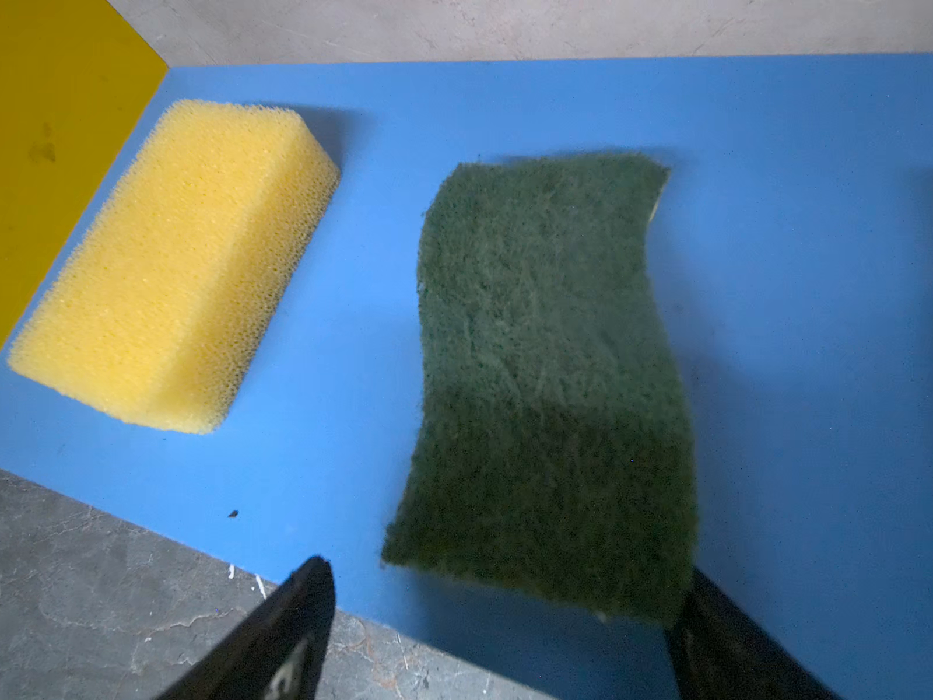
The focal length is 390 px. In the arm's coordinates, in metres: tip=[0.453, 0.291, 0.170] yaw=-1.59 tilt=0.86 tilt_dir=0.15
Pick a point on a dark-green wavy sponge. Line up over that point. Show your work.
Dark-green wavy sponge: pixel (544, 377)
Where the gripper would land: (492, 574)
Gap right in the picture ~ 0.015 m
Gap up in the picture ~ 0.042 m
Picture right, in the arm's axes = (cos(yaw), sin(yaw)) = (cos(-1.59), sin(-1.59)) = (-0.019, -1.000)
Picture up, in the arm's axes = (-sin(yaw), cos(yaw)) = (1.000, -0.019)
Move = gap right * picture right + gap up * picture up = 0.015 * (-0.019, -1.000) + 0.042 * (1.000, -0.019) = (0.042, -0.016) m
Goal = tip + move = (0.453, 0.291) + (0.042, -0.016) = (0.495, 0.275) m
Length of the move = sqrt(0.042**2 + (-0.016)**2) = 0.045 m
Lined up before moving (within 0.02 m)? 0.045 >= 0.02, so no
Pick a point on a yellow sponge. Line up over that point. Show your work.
Yellow sponge: pixel (173, 265)
Where the gripper would land: (492, 574)
Gap right in the picture ~ -0.106 m
Gap up in the picture ~ 0.086 m
Picture right, in the arm's axes = (cos(yaw), sin(yaw)) = (cos(-1.59), sin(-1.59)) = (-0.019, -1.000)
Picture up, in the arm's axes = (-sin(yaw), cos(yaw)) = (1.000, -0.019)
Move = gap right * picture right + gap up * picture up = -0.106 * (-0.019, -1.000) + 0.086 * (1.000, -0.019) = (0.088, 0.104) m
Goal = tip + move = (0.453, 0.291) + (0.088, 0.104) = (0.541, 0.395) m
Length of the move = sqrt(0.088**2 + 0.104**2) = 0.136 m
Lined up before moving (within 0.02 m)? 0.136 >= 0.02, so no
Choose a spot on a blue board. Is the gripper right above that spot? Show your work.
Blue board: pixel (810, 181)
Where the gripper would land: (492, 574)
Gap right in the picture ~ 0.101 m
Gap up in the picture ~ 0.103 m
Picture right, in the arm's axes = (cos(yaw), sin(yaw)) = (cos(-1.59), sin(-1.59)) = (-0.019, -1.000)
Picture up, in the arm's axes = (-sin(yaw), cos(yaw)) = (1.000, -0.019)
Move = gap right * picture right + gap up * picture up = 0.101 * (-0.019, -1.000) + 0.103 * (1.000, -0.019) = (0.101, -0.103) m
Goal = tip + move = (0.453, 0.291) + (0.101, -0.103) = (0.554, 0.188) m
Length of the move = sqrt(0.101**2 + (-0.103)**2) = 0.144 m
Lined up (within 0.02 m)? 0.144 >= 0.02, so no
